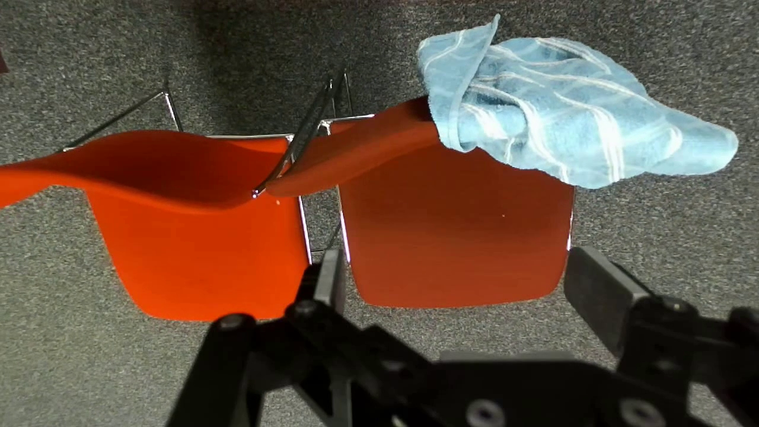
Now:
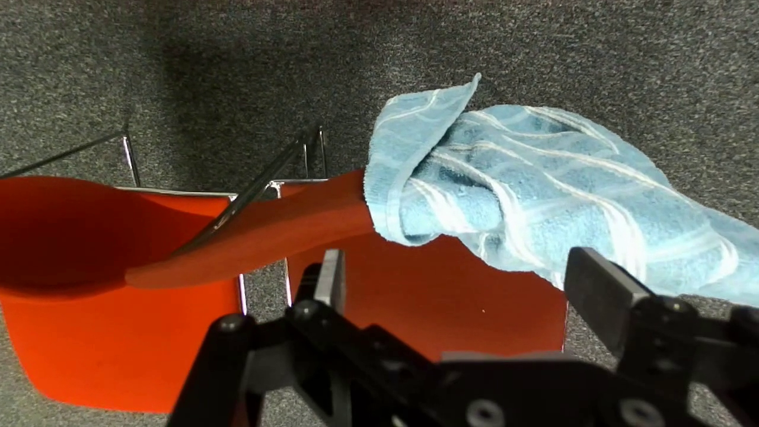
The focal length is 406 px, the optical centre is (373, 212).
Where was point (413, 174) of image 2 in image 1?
[462, 100]
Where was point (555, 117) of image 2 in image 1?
[561, 46]
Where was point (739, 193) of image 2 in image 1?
[731, 101]
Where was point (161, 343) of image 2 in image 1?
[240, 263]
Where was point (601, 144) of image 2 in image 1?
[597, 67]
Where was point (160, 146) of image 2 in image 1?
[199, 100]
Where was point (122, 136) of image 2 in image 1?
[164, 93]
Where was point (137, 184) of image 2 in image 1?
hidden
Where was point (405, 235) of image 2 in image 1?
[460, 142]
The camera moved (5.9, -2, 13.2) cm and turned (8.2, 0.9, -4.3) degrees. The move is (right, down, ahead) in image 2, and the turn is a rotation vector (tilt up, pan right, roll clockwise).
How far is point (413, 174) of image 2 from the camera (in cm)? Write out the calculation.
Match in image 1: (462, 100)
Lens distortion: small
With the camera's turn undone = (462, 100) rotated by (-8.2, -0.9, 4.3) degrees = (459, 167)
Disparity in x = 459 - 413 = 46 px
Pixels from centre = 459 - 373 = 86 px
Depth = (focal length · move right - pixels from centre · move ahead) / disparity = (406 · 5.9 - 86 · 13.2) / 46 = (2395.4 - 1135.2) / 46 = 1260.2 / 46 = 27.4 cm
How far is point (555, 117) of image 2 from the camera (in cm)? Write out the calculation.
Match in image 1: (561, 46)
Lens distortion: small
With the camera's turn undone = (561, 46) rotated by (-8.2, -0.9, 4.3) degrees = (555, 125)
Disparity in y = 125 - 117 = 8 px, too small to triangulate
Estimated depth ≈ 47.8 cm
